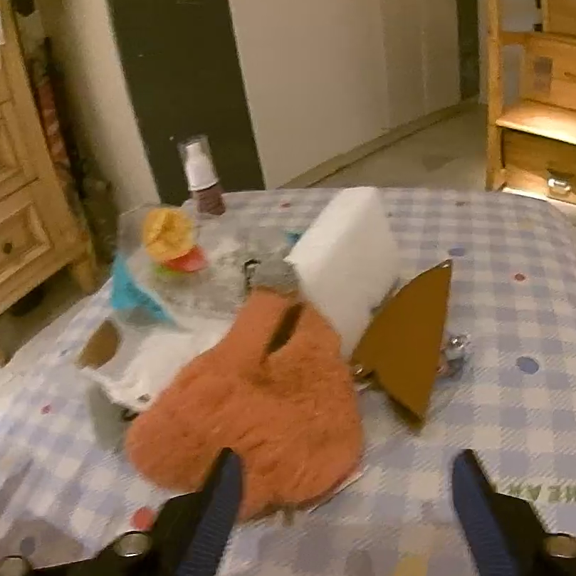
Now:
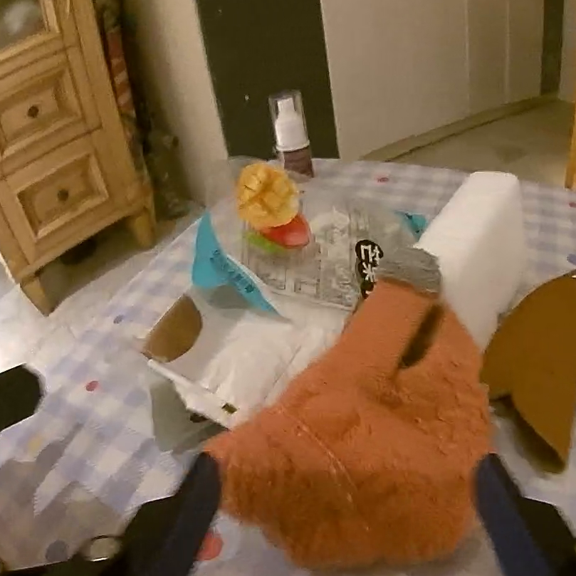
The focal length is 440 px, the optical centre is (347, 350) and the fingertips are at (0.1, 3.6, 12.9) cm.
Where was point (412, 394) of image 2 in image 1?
[279, 373]
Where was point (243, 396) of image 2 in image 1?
[155, 388]
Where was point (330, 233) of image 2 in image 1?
[224, 258]
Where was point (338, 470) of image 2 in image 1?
[220, 431]
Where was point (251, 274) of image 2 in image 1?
[157, 297]
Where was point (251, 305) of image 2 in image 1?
[159, 321]
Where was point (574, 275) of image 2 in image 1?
[444, 265]
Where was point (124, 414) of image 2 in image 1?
[74, 428]
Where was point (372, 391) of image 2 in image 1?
[245, 373]
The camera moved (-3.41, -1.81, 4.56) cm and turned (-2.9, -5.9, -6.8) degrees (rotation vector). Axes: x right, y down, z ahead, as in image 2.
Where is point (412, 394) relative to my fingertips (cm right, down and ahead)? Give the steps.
In image 1: (279, 373)
Lens distortion: small
Without the rotation = (279, 373) rotated by (2.9, 5.9, 6.8) degrees = (324, 345)
Disparity in x = 324 − 412 = -88 px
Pixels from centre = 324 − 347 = -23 px
Depth = (focal length × move right − pixels from centre × move ahead) / disparity = (440 × (-3.41) − (-23) × 4.56) / (-88) = (-1500.4 − (-104.88)) / (-88) = -1395.52 / (-88) = 15.9 cm
Right of the camera = (x − centre x) × depth / focal length = (412 − 347) × 15.9 / 440 = 2.3 cm
Down from the camera = (y − centre y) × depth / focal length = (394 − 350) × 15.9 / 440 = 1.6 cm
From the fingertips = (right, down, depth) − fingertips = (2.3, 1.6, 15.9) − (0.1, 3.6, 12.9) = (2.2, -2.0, 3.0) cm
Would closing now pinch that exact spot? no
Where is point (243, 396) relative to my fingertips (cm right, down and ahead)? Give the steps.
In image 1: (155, 388)
Lens distortion: significant, but it mostly cancels in the depth
Without the rotation = (155, 388) rotated by (2.9, 5.9, 6.8) degrees = (205, 345)
Disparity in y = 345 − 396 = -51 px
Pixels from centre = 345 − 350 = -5 px
Depth = (focal length × move down − pixels from centre × move ahead) / disparity = (440 × (-1.81) − (-5) × 4.56) / (-51) = (-796.4 − (-22.8)) / (-51) = -773.6 / (-51) = 15.2 cm
Right of the camera = (x − centre x) × depth / focal length = (243 − 347) × 15.2 / 440 = -3.6 cm
Down from the camera = (y − centre y) × depth / focal length = (396 − 350) × 15.2 / 440 = 1.6 cm
From the fingertips = (right, down, depth) − fingertips = (-3.6, 1.6, 15.2) − (0.1, 3.6, 12.9) = (-3.7, -2.0, 2.3) cm
Would closing now pinch that exact spot? no
